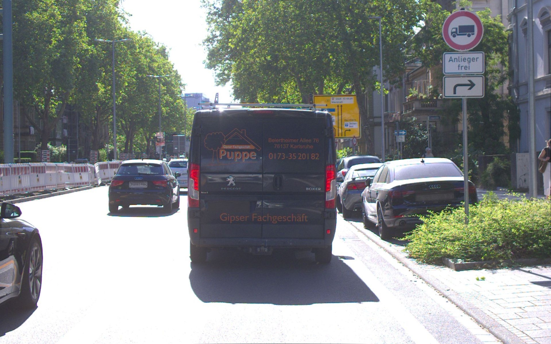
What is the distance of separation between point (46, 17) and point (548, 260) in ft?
197

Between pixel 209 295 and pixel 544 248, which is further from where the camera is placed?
pixel 544 248

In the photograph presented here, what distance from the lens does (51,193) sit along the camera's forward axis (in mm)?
35330

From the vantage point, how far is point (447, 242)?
1401 cm

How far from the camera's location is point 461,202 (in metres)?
17.2

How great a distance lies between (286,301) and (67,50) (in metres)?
65.0

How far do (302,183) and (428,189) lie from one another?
4.89 meters

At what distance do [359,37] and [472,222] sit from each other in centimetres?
3566

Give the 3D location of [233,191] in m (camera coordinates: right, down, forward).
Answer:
(-0.52, 0.30, 12.83)

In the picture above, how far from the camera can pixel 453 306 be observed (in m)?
10.0

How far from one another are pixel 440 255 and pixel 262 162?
2.97 m

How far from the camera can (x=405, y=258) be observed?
14.9 m

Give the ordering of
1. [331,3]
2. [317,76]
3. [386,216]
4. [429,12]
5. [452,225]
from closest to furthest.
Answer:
[452,225] → [386,216] → [331,3] → [429,12] → [317,76]

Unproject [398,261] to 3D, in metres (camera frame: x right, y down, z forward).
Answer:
(1.87, 1.38, 14.69)

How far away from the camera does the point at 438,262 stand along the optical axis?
13671 mm

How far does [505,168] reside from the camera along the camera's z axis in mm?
38072

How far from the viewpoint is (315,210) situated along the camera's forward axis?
12.8 m

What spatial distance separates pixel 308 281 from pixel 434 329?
12.4 feet

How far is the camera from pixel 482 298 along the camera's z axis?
1044 centimetres

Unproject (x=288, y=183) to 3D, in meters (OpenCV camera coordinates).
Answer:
(0.20, 0.20, 12.77)

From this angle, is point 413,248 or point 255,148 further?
point 413,248

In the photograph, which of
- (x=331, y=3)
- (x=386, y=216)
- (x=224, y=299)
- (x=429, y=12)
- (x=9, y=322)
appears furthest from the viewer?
(x=429, y=12)
